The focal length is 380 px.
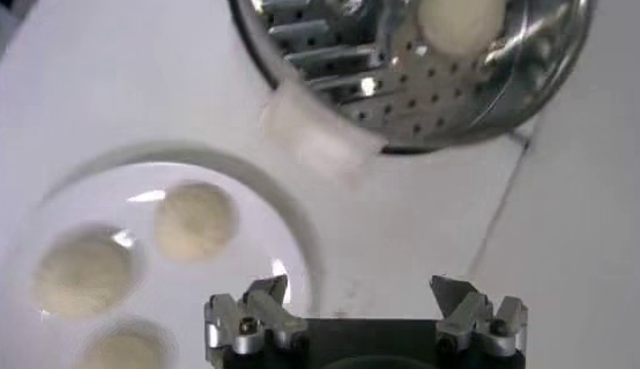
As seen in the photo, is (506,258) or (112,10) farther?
(506,258)

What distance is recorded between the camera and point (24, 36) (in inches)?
15.86

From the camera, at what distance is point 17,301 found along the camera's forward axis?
392 millimetres

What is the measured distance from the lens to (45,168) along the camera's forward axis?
0.41m

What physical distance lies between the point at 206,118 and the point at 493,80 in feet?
1.01

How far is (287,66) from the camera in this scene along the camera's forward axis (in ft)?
1.00

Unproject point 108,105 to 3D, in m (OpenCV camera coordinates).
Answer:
(-0.226, -0.084, 0.418)

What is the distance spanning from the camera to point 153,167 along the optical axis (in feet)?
1.33

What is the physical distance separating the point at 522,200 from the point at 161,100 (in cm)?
48.4

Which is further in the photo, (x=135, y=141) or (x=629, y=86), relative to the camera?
(x=629, y=86)

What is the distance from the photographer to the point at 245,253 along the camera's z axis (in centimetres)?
44.5

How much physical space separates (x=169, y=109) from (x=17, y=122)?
143 millimetres

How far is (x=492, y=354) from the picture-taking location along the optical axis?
0.14m

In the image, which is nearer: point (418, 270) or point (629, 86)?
point (418, 270)

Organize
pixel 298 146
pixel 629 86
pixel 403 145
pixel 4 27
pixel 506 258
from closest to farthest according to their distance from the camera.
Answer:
1. pixel 298 146
2. pixel 403 145
3. pixel 4 27
4. pixel 506 258
5. pixel 629 86

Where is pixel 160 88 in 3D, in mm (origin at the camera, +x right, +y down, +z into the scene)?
(-175, -105, 429)

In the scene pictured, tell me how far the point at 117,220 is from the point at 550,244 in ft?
1.86

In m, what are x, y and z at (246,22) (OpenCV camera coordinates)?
(-0.056, -0.124, 0.296)

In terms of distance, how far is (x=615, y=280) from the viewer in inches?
21.89

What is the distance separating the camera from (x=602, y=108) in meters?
0.55

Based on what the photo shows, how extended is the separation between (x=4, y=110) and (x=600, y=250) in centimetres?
78.0

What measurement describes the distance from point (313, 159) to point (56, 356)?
14.28 inches

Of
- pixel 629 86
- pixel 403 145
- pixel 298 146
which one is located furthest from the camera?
pixel 629 86
